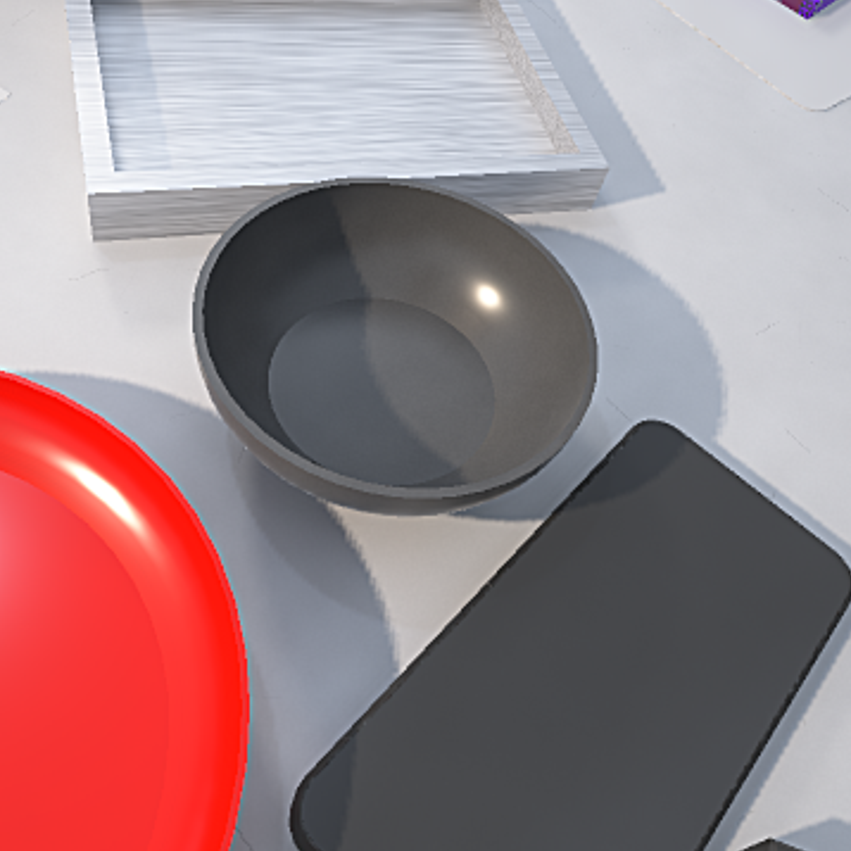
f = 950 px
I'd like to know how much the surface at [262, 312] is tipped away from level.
44 degrees
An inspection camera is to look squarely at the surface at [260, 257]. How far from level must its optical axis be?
25 degrees
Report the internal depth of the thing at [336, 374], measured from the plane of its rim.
0.03 m
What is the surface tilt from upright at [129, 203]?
2 degrees
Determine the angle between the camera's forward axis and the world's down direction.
35 degrees
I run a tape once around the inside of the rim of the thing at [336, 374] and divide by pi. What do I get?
0.10 m
